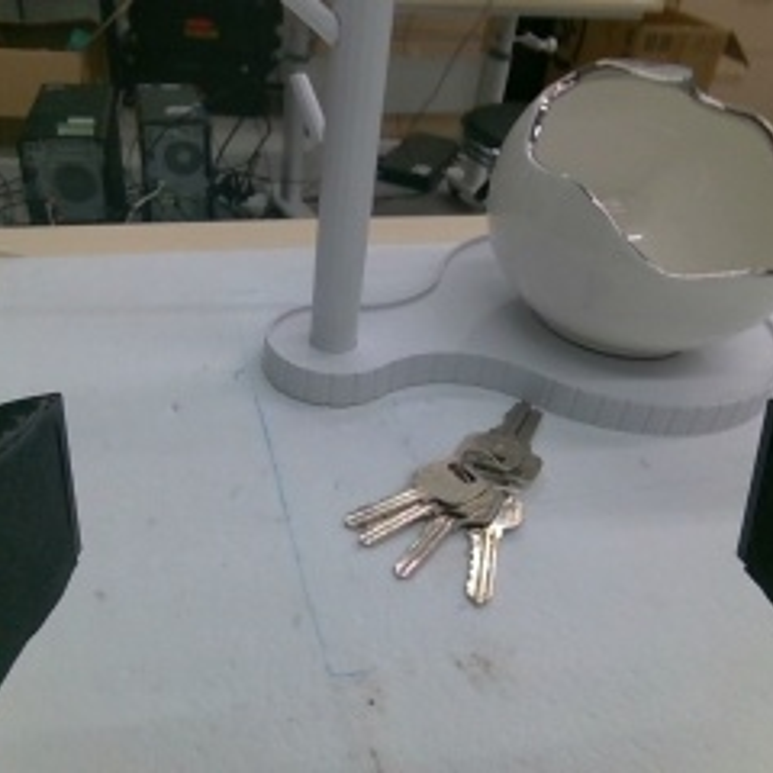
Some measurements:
Find the true width of the bowl at x=658, y=210.
5.0 inches
How far does the camera sit from the bowl at x=658, y=210?
13.5 inches
